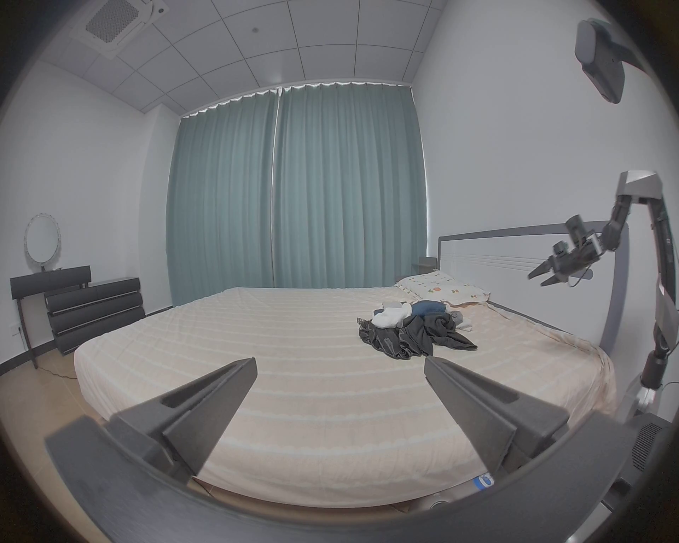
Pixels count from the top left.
| the spot at pixel (231, 304) observed depth | 1099 mm |
| the spot at pixel (193, 351) observed depth | 514 mm |
| the spot at pixel (396, 418) observed depth | 305 mm |
